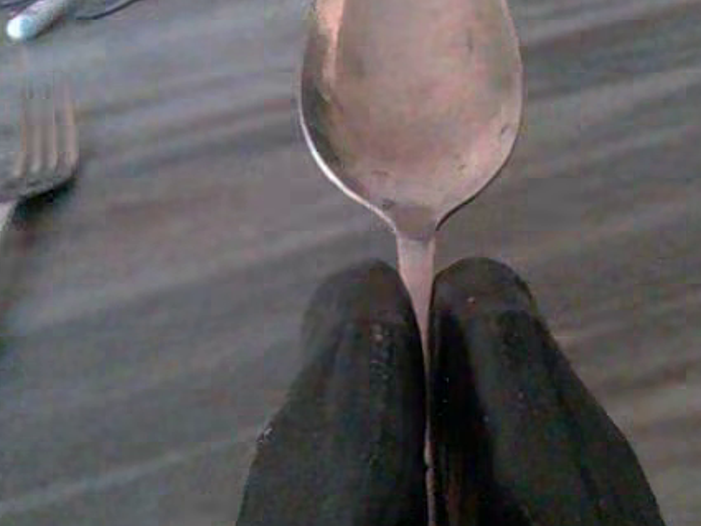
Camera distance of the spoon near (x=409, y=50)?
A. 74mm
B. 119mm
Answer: B
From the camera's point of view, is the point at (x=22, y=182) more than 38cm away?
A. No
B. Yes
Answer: A
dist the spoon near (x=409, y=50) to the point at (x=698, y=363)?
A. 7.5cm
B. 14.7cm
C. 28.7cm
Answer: A
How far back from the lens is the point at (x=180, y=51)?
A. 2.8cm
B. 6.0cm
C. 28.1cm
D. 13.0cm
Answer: C
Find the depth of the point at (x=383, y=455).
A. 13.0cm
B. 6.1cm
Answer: B
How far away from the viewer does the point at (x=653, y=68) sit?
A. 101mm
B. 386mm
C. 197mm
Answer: C
